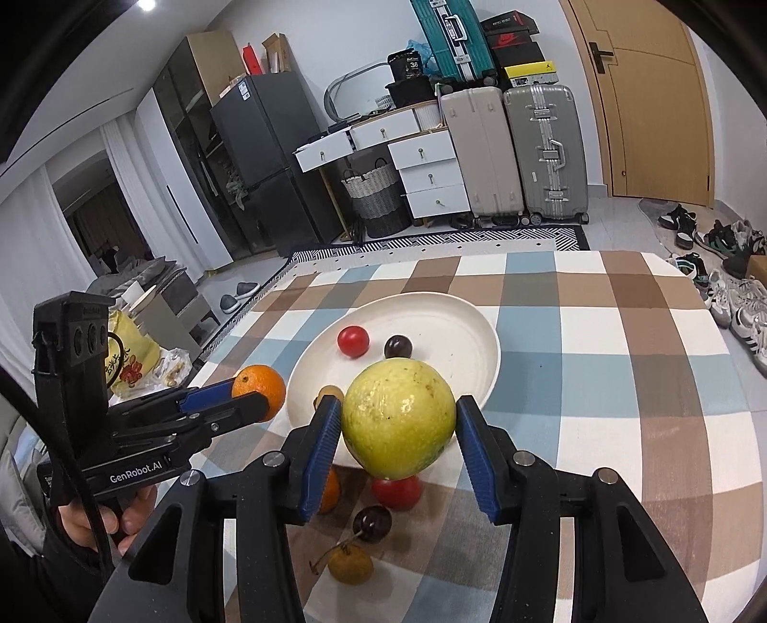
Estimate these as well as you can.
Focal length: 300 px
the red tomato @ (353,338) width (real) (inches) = 1.3
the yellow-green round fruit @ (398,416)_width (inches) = 1.8
